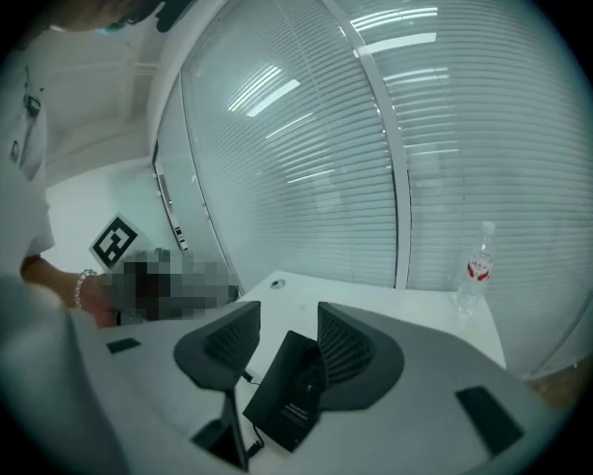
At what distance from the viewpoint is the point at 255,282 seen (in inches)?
34.81

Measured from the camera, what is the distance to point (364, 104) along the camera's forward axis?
28.7cm

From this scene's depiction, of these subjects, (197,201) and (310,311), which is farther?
(197,201)

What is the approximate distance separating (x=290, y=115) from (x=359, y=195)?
351 millimetres

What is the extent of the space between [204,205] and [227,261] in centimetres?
43.2

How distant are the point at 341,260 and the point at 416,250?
0.807 ft

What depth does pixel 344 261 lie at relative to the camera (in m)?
0.509

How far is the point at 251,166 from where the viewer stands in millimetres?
573

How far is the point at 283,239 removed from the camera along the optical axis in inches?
24.63

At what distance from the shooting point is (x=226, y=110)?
517mm

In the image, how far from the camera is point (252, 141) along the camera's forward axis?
0.518 meters

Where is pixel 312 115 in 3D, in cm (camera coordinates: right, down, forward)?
(5.2, -37.6, 37.1)

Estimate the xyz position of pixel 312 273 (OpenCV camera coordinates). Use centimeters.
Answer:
(7.0, 15.2, 60.7)

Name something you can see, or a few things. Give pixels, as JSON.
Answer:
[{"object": "telephone", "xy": [290, 391]}]

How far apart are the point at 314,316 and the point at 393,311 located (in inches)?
8.72

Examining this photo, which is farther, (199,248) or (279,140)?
(199,248)

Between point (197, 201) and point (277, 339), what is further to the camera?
point (197, 201)

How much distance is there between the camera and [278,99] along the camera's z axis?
39.2 centimetres
